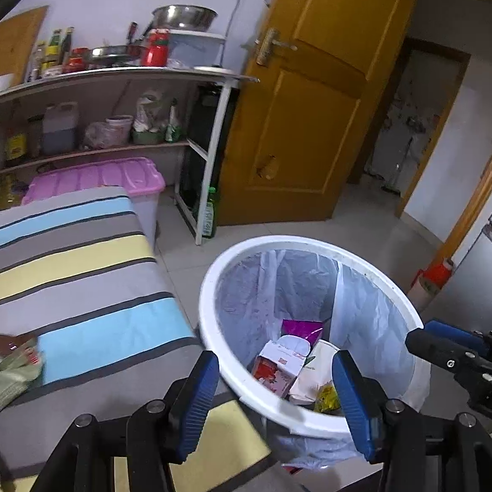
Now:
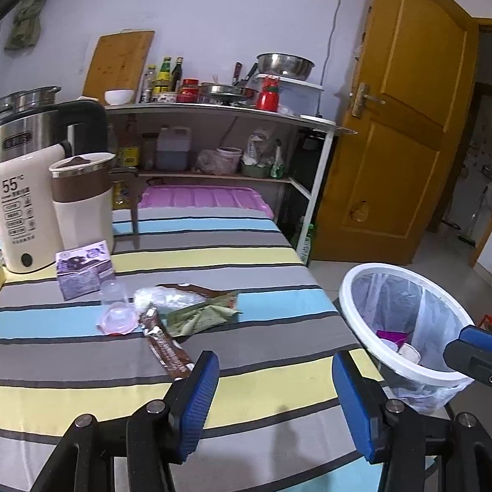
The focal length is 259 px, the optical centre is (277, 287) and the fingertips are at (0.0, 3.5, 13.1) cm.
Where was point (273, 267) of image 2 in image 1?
[105, 274]
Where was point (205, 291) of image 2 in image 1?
[7, 340]
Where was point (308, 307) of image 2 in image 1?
[141, 339]
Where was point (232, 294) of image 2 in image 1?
[30, 343]
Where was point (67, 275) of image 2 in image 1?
out of view
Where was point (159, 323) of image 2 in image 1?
out of view
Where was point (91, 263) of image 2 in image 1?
out of view
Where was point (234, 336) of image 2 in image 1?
[37, 410]
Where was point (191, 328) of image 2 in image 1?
out of view
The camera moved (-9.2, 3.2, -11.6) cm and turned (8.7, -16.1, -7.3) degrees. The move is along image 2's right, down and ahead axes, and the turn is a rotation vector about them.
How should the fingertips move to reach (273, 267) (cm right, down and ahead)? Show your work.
Same point in image 1: (105, 274)
Lens distortion: too large to triangulate
Depth by eye ≈ 35.5 cm
Right of the camera = (x - centre x) * depth / focal length = (273 - 277) * 35.5 / 259 = -0.5 cm
Down from the camera = (y - centre y) * depth / focal length = (267 - 287) * 35.5 / 259 = -2.7 cm
Offset = (right, down, depth) - fingertips = (-0.5, -2.7, 35.5) - (0.0, 3.5, 13.1) = (-0.5, -6.2, 22.4) cm
Between the fingers? no
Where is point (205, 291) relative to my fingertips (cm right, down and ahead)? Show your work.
Same point in image 1: (7, 340)
Lens distortion: too large to triangulate
Depth by eye ≈ 26.8 cm
Right of the camera ≈ -7.6 cm
Down from the camera ≈ 0.4 cm
Offset = (right, down, depth) - fingertips = (-7.6, 0.4, 26.8) - (0.0, 3.5, 13.1) = (-7.6, -3.1, 13.7) cm
Between the fingers? no
